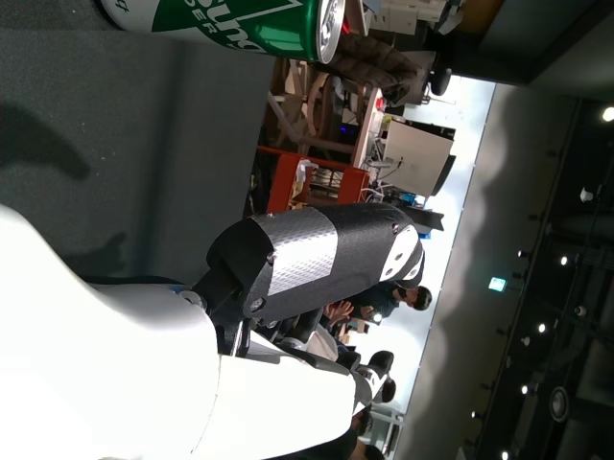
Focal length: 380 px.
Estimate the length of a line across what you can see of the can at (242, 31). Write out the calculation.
Real size ≈ 12.4 cm
Edge pixels: (132, 31), (341, 31)
Size in pixels = 341 − 132 = 209 px
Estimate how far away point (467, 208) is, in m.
4.996
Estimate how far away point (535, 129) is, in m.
4.793
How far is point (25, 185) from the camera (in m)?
0.195
